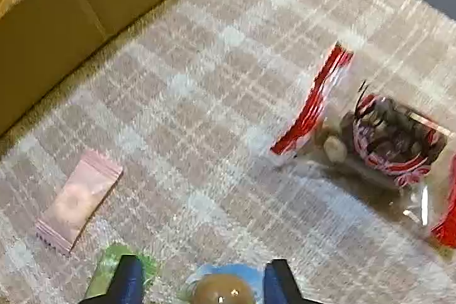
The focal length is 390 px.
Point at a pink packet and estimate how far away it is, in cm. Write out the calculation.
Location: (96, 174)
Edges: (49, 244), (105, 156)
Size in pixels = √((105 − 49)² + (244 − 156)²) = 104 px
Physical size ≈ 5.0 cm
Depth = focal length × physical size ÷ size in pixels = 390 × 5.0 ÷ 104 = 18.8 cm
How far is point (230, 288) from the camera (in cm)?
13.4
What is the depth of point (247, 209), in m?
0.162
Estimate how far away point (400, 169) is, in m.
0.129
